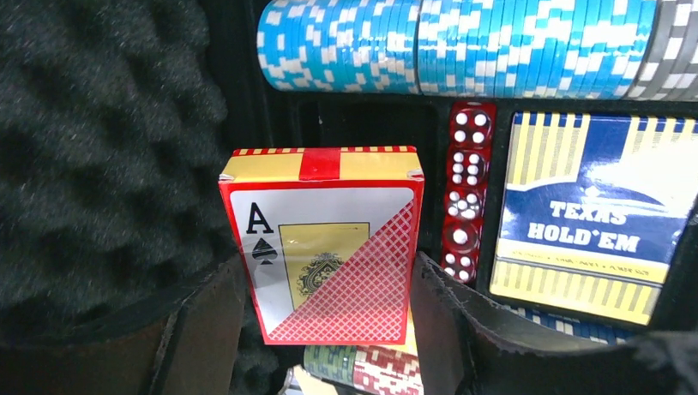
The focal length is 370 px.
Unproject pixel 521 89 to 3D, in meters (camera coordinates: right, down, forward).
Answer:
(0.061, -0.038, 0.128)

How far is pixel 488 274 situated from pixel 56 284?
177mm

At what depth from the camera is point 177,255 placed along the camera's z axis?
0.170 metres

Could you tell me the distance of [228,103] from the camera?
0.584 feet

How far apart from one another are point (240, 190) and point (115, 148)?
6.0 centimetres

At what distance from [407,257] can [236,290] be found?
2.41 inches

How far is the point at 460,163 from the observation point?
6.39 inches

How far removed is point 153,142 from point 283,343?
10.3 cm

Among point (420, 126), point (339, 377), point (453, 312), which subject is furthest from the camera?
point (339, 377)

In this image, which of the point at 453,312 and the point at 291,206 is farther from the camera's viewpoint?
the point at 291,206

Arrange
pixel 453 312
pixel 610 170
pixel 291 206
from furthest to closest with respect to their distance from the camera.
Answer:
pixel 610 170 → pixel 291 206 → pixel 453 312

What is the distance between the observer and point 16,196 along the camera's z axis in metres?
0.111

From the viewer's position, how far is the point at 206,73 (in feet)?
0.553

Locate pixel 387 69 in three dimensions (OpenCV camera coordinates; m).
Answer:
(0.014, -0.048, 0.138)

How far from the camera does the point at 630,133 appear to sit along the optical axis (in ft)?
0.433

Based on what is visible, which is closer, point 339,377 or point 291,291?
point 291,291

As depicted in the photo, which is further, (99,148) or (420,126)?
(420,126)

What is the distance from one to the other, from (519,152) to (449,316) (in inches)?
3.49

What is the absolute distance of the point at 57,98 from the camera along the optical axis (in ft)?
0.387

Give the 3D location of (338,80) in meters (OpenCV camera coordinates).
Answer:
(-0.004, -0.048, 0.151)

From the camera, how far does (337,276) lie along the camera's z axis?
0.139m

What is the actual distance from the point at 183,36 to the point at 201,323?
0.123 meters

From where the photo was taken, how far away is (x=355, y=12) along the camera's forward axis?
0.137 m
